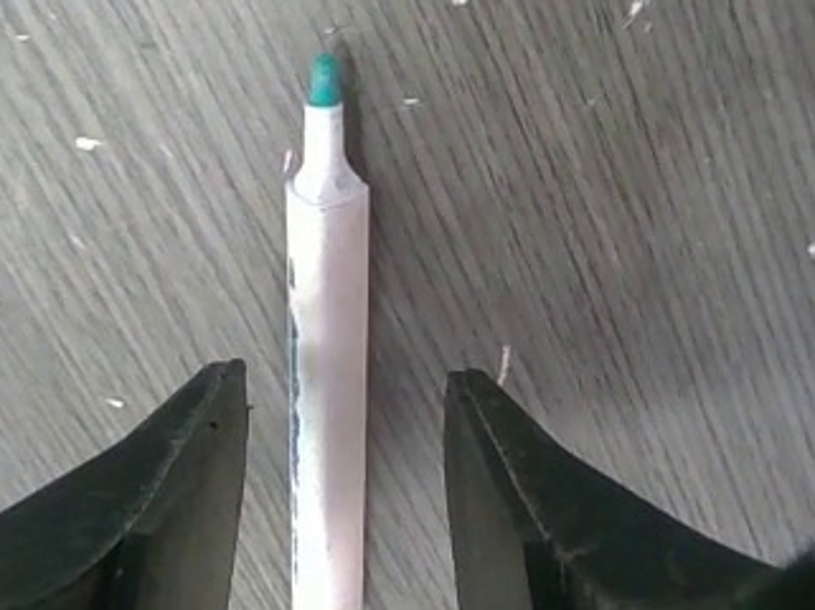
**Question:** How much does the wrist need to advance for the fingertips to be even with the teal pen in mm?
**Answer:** 16 mm

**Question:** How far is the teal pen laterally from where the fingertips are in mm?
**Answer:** left 2 mm

